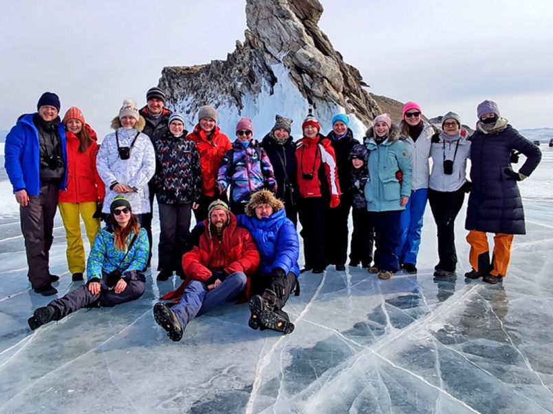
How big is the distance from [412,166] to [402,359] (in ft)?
7.81

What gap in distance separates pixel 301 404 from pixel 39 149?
3403 mm

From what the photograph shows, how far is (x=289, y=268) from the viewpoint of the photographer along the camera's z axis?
3618mm

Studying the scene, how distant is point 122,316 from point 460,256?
4.27 meters

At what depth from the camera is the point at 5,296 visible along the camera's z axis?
160 inches

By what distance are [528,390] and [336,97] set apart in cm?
2080

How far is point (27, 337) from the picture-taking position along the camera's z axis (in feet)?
10.4

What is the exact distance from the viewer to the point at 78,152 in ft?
14.0

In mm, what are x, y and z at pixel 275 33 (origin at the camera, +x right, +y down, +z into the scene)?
(-66, -9853, 23178)

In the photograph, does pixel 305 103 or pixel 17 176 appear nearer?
pixel 17 176

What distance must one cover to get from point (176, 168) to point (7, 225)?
529cm

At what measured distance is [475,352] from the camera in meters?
2.95

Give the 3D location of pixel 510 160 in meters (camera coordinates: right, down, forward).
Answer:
(2.37, -0.47, 4.21)

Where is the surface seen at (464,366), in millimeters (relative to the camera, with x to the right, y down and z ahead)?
(1254, 1067, 2762)

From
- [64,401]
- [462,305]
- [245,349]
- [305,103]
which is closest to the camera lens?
[64,401]

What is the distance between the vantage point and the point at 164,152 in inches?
170

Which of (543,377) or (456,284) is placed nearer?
(543,377)

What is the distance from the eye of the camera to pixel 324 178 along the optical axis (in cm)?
461

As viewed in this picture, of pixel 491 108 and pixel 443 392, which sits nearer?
pixel 443 392

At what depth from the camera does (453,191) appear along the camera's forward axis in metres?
4.44

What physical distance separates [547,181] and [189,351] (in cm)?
1487

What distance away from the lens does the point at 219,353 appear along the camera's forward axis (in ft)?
9.60

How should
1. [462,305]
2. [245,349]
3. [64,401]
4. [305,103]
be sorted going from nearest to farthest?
[64,401]
[245,349]
[462,305]
[305,103]
